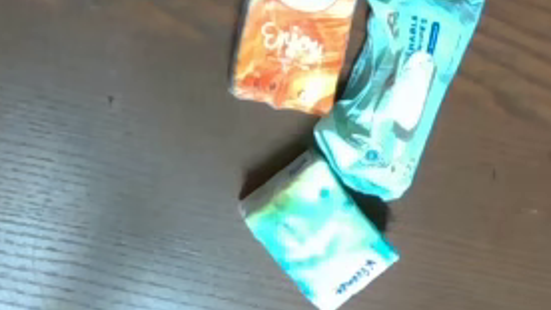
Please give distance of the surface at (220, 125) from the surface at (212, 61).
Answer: 34 millimeters
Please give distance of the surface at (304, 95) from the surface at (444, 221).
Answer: 126 millimeters
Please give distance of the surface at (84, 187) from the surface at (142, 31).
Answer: 87 millimeters
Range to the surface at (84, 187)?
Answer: 342 millimeters
